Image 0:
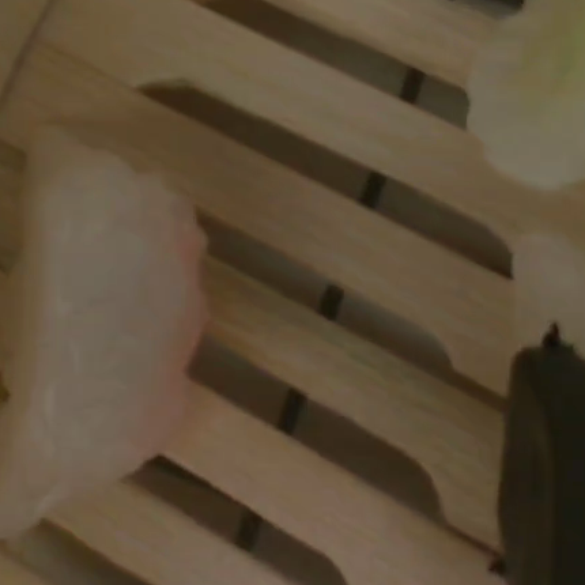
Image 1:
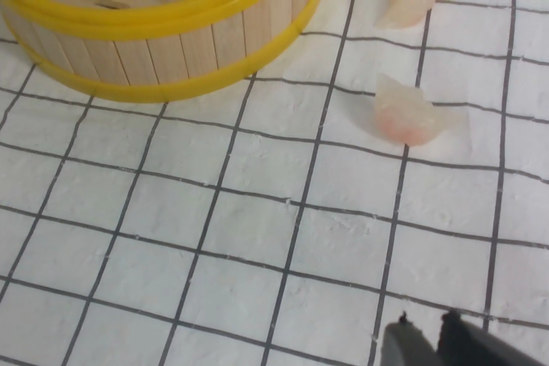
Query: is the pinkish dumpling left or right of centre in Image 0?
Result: left
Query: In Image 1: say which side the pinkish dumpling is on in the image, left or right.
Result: right
